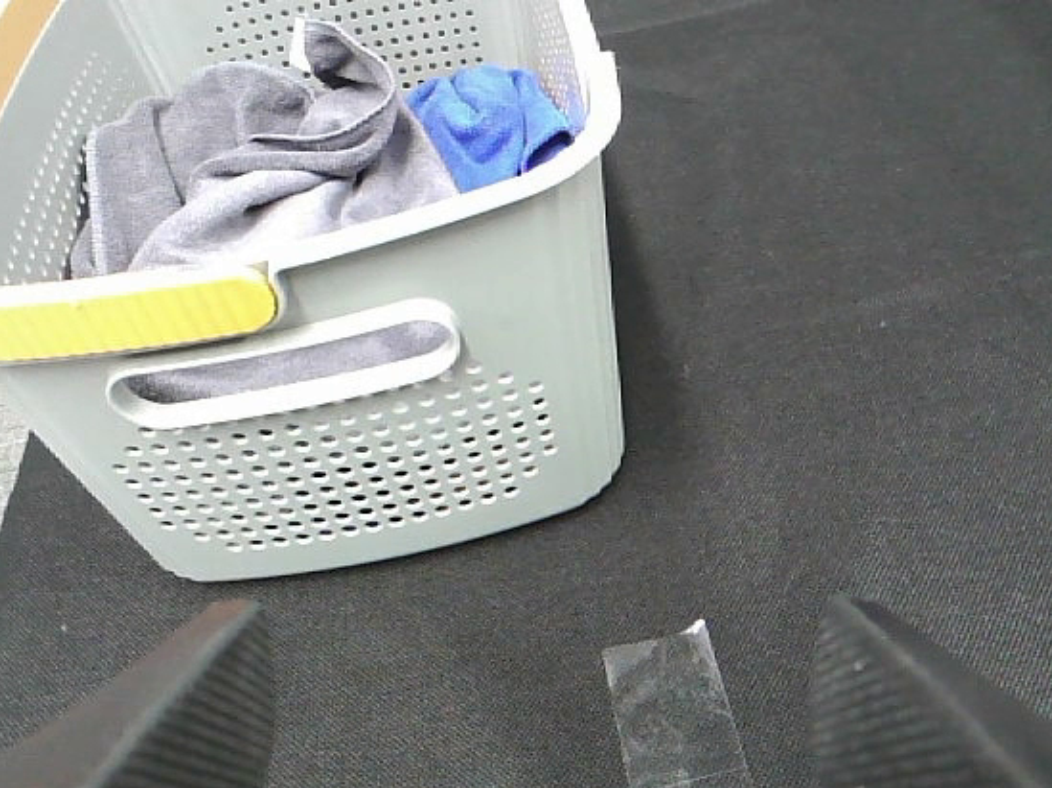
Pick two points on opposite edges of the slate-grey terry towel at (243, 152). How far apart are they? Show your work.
Actual size: about 16.2 cm
Edges: (91, 203), (404, 100)
Apparent size = sqrt((404 - 91)^2 + (203 - 100)^2) = 330 px
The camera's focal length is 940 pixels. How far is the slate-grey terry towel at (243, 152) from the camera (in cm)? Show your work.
Distance = focal length * actual size / apparent size = 940 * 16.2 / 330 = 46.1 cm
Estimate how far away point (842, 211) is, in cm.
55.3
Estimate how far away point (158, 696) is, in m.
0.090
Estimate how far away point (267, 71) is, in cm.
52.5
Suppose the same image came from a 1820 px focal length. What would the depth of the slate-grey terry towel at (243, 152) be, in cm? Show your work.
Distance = focal length * actual size / apparent size = 1820 * 16.2 / 330 = 89.3 cm
